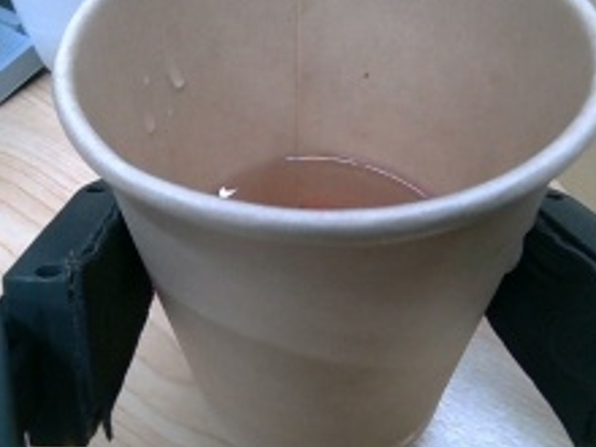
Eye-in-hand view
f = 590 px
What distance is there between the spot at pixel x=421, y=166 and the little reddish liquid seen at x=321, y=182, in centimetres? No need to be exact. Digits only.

2

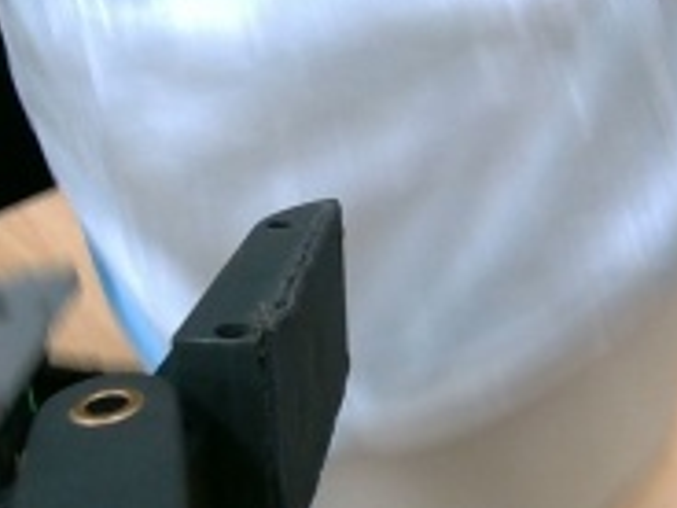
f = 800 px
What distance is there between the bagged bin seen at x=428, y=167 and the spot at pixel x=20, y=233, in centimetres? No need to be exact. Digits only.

47

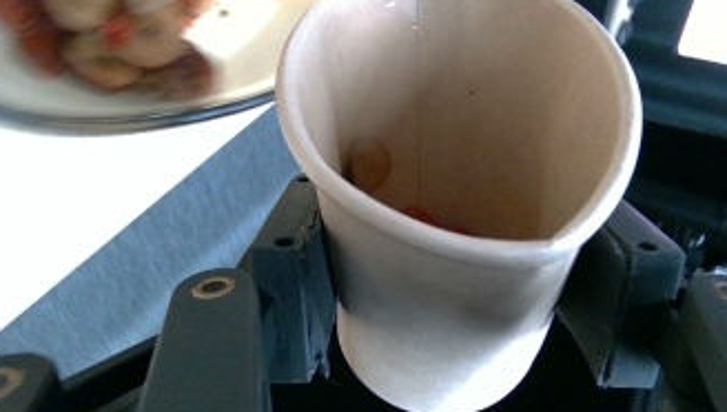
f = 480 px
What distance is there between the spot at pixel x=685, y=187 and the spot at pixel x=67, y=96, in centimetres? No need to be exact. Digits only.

131

